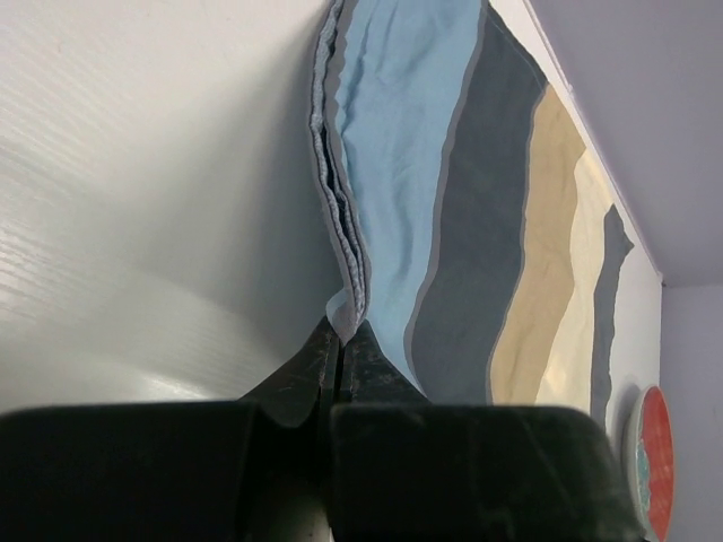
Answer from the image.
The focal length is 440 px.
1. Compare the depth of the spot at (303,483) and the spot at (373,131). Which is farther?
spot at (373,131)
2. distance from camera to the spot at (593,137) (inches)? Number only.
25.4
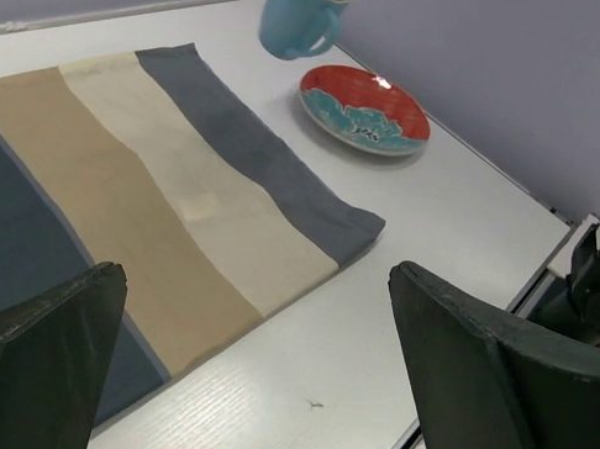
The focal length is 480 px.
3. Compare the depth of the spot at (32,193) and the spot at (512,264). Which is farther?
spot at (512,264)
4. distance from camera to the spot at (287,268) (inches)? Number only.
20.5
